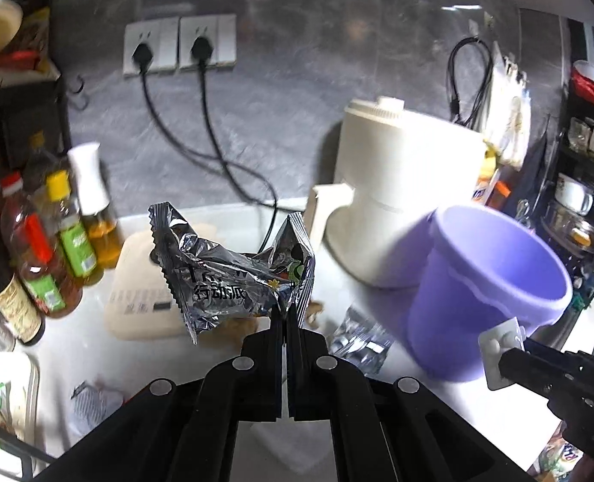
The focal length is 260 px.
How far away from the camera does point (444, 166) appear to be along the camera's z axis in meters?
0.280

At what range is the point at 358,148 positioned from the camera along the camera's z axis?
33.7 centimetres

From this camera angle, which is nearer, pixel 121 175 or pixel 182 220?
pixel 182 220

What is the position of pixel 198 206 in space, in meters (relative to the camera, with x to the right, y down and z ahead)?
(-0.177, -0.064, 0.451)

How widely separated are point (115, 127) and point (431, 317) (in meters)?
0.515

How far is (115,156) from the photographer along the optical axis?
0.345 meters

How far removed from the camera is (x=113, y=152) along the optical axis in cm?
34.0

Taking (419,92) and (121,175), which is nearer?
(121,175)

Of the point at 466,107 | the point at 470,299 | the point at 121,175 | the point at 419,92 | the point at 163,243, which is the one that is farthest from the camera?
the point at 466,107

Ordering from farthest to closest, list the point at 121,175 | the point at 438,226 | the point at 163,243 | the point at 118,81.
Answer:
the point at 121,175 > the point at 118,81 > the point at 438,226 > the point at 163,243

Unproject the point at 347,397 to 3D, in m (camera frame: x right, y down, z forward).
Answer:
(0.014, 0.042, 0.061)

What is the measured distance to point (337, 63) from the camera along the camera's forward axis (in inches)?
15.09

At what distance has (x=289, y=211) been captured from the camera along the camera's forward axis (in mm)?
503

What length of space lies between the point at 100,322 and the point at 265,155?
37.6cm

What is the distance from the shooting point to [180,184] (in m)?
0.418

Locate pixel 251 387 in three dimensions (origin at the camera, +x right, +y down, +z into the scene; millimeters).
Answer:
(-13, 44, 70)

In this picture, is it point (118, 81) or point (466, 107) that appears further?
point (466, 107)

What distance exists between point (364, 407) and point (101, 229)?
43.5cm

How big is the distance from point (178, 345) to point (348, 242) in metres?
0.281

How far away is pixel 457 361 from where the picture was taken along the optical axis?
227 mm

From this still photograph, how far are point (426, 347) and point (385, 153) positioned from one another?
23.5 cm

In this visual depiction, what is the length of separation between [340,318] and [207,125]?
35.3 cm

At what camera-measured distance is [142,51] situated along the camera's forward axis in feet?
0.854
